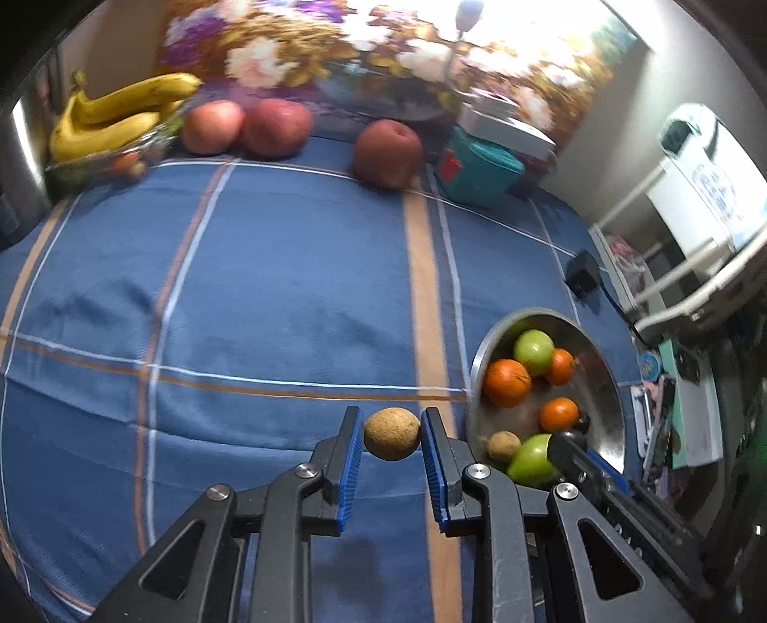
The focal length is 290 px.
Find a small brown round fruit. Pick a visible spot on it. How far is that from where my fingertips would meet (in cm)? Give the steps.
Where the fingertips would meet: pixel (387, 413), depth: about 13.1 cm
Small brown round fruit: pixel (392, 432), depth: about 11.6 cm
Ahead = object depth - fingertip depth = 11.6 - 13.1 = -1.5 cm
Right of the fingertips: about 0.2 cm
Down from the fingertips: about 0.4 cm
Total distance = sqrt(ahead^2 + right^2 + down^2) = sqrt((-1.5)^2 + 0.2^2 + 0.4^2) = 1.6 cm
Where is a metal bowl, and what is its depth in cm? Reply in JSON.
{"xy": [605, 378], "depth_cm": 26.9}
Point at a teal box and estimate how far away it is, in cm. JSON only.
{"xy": [479, 167], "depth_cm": 28.3}
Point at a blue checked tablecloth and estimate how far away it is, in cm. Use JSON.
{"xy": [269, 287], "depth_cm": 20.7}
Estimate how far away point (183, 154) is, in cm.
22.6
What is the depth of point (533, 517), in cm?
6.0
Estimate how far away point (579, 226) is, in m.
0.474
